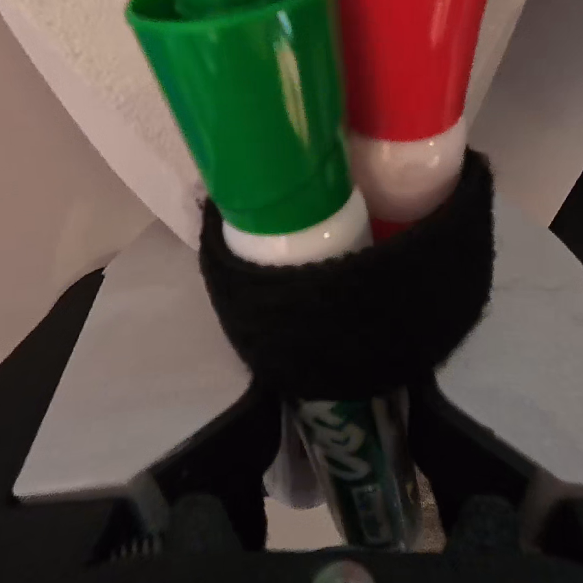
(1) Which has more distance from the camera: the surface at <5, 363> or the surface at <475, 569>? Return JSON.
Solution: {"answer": "surface at <5, 363>"}
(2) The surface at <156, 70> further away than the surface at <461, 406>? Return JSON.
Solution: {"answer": false}
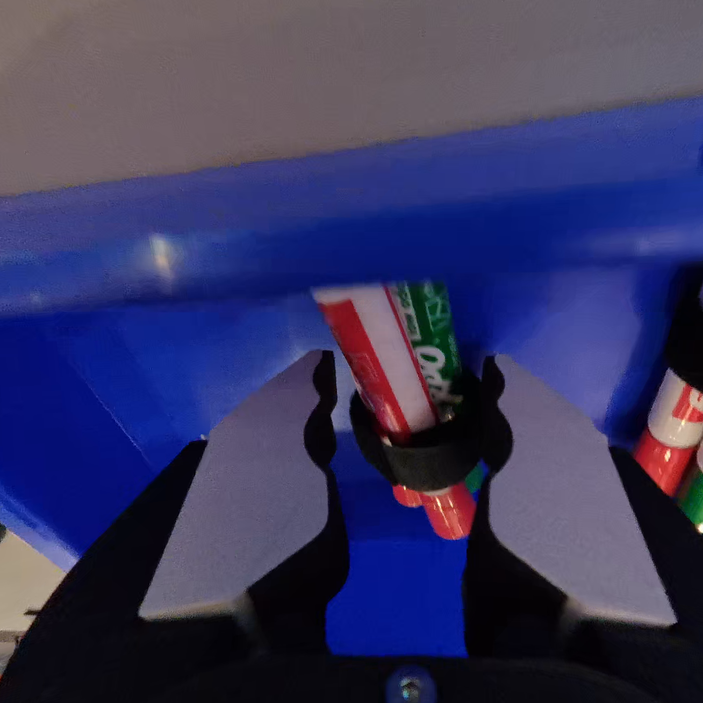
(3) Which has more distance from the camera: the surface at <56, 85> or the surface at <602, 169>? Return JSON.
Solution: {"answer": "surface at <56, 85>"}
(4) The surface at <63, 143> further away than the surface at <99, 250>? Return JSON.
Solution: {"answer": true}
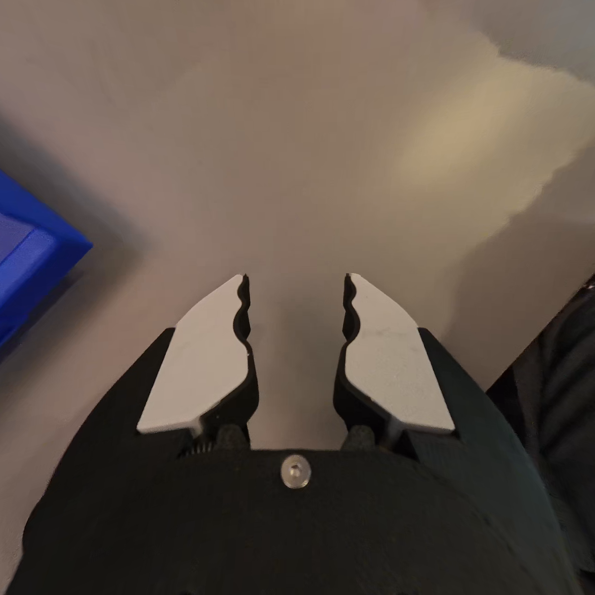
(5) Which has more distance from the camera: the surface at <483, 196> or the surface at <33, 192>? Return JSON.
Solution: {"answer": "surface at <483, 196>"}
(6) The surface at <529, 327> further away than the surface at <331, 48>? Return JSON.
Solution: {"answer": true}
